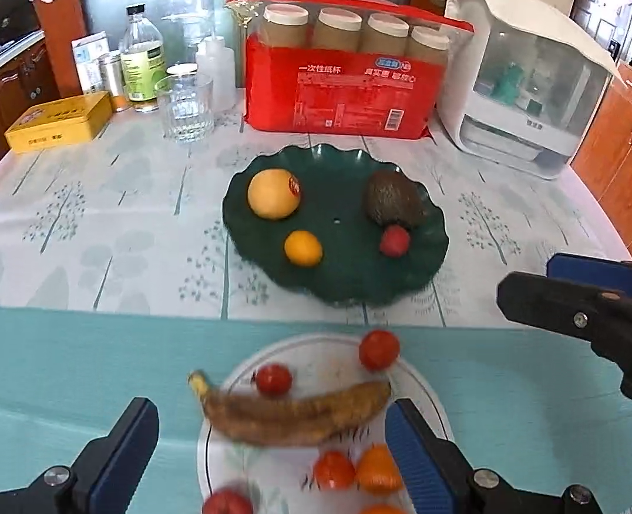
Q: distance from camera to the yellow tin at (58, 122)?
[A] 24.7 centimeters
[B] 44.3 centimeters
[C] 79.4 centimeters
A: B
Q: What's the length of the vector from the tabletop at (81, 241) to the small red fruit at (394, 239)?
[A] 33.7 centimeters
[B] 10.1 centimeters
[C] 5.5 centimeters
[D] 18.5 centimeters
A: A
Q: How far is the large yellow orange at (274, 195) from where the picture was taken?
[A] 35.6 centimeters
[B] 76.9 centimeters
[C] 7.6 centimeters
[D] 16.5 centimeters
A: A
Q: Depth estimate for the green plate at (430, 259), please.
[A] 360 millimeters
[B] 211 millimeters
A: A
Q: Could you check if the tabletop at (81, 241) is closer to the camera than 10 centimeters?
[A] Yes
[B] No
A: B
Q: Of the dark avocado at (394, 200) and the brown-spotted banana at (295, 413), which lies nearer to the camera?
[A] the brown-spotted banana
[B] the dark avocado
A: A
